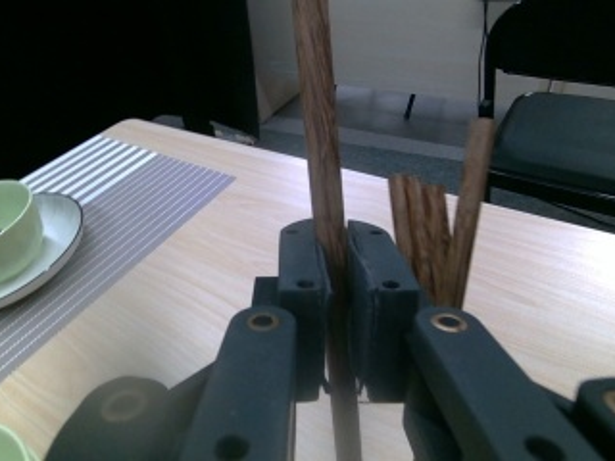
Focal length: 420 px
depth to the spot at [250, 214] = 0.47 meters.
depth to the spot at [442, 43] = 1.38 meters.
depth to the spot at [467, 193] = 0.16 meters.
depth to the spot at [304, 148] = 1.84 meters.
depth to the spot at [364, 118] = 1.96 meters.
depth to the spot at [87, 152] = 0.62 meters.
